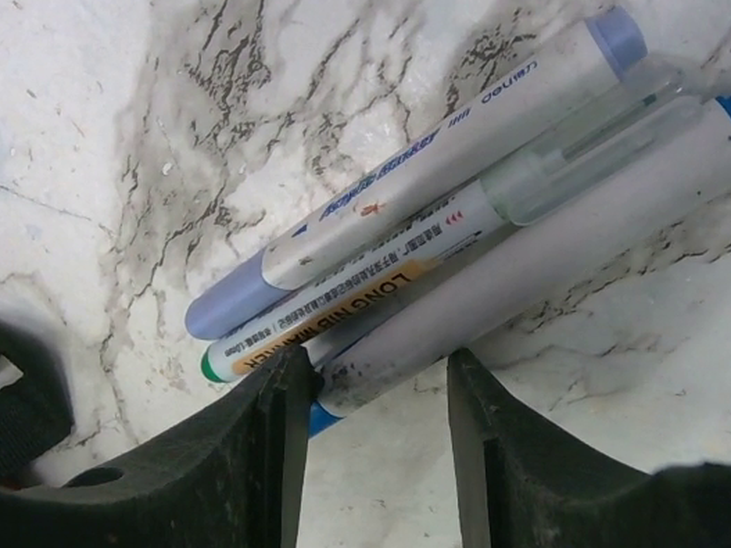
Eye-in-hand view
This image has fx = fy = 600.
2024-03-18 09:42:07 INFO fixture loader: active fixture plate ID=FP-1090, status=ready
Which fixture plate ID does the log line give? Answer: FP-1090
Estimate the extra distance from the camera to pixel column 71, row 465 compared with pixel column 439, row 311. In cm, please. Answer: It's 8.3 centimetres farther away.
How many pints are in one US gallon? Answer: 8 pints
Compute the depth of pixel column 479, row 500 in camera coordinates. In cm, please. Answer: Depth: 9.0 centimetres.
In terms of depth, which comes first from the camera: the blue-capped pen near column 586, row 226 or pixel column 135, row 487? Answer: Pixel column 135, row 487, I think.
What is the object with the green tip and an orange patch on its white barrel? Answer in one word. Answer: Marker
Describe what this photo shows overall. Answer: Several pens or markers lie side by side at a slant on a pale, marbled surface with dark veins. Two dark gripper fingers reach in from the bottom edge, around one of them. Another dark object is partly visible at the left edge.
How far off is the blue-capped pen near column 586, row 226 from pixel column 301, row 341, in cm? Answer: 7.4 centimetres or so.
